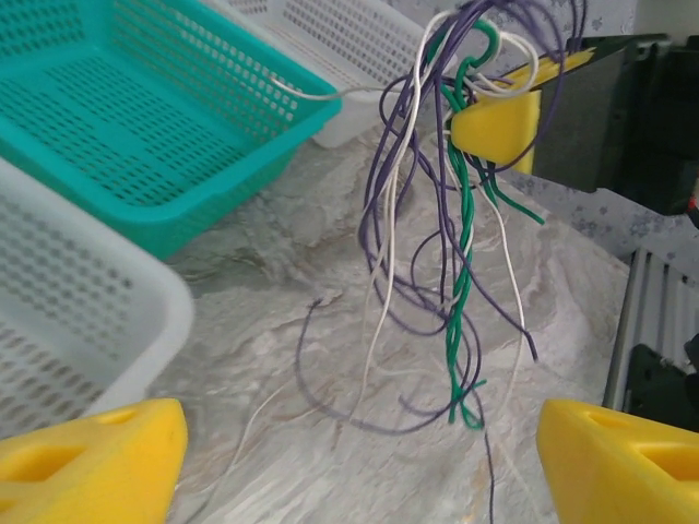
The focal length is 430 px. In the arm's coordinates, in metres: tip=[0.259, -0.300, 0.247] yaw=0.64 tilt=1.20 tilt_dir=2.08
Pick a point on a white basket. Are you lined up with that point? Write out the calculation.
White basket: pixel (95, 316)
Spot straight below the gripper: below the picture
Error right in the picture ≈ -0.120 m
Error up in the picture ≈ 0.118 m
Picture right, in the arm's axes = (cos(yaw), sin(yaw)) = (cos(0.64), sin(0.64)) = (0.802, 0.597)
Picture up, in the arm's axes = (-sin(yaw), cos(yaw)) = (-0.597, 0.802)
Move = error right · picture right + error up · picture up = -0.120 · (0.802, 0.597) + 0.118 · (-0.597, 0.802) = (-0.167, 0.023) m
New position = tip + move = (0.259, -0.300) + (-0.167, 0.023) = (0.092, -0.277) m
Length of the move = √((-0.167)² + 0.023²) = 0.169 m
Lined up (within 0.02 m)? 0.169 ≥ 0.02, so no
